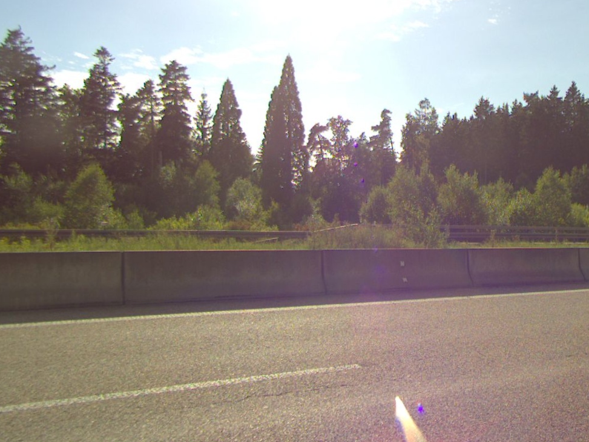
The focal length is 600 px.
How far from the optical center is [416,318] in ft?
27.7

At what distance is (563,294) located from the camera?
10998 millimetres

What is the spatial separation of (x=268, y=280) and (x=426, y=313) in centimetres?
315

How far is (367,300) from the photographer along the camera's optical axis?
10.0m

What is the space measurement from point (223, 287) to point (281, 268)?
1.15 m

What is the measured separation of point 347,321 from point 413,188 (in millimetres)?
33586

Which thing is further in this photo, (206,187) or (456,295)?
(206,187)

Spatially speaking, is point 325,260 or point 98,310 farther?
point 325,260

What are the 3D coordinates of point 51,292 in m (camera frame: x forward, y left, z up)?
(9.38, 3.55, -1.01)

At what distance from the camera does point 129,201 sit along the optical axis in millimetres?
59688

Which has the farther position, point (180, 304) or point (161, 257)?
point (161, 257)

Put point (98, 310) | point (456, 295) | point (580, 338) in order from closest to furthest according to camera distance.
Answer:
1. point (580, 338)
2. point (98, 310)
3. point (456, 295)

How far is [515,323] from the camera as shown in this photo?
7.92 metres

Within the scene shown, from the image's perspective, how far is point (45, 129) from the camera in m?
72.8

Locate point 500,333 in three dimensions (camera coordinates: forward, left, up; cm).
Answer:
(729, -261, -137)

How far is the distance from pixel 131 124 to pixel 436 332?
71.8 metres

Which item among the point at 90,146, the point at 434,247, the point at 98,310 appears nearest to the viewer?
the point at 98,310

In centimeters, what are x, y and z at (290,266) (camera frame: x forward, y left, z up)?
(1101, 4, -80)

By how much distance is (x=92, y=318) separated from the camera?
8187 millimetres

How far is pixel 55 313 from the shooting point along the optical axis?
8.70m

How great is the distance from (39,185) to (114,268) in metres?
54.5

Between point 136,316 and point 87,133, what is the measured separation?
71.9 meters

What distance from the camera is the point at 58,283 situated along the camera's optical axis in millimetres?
9540
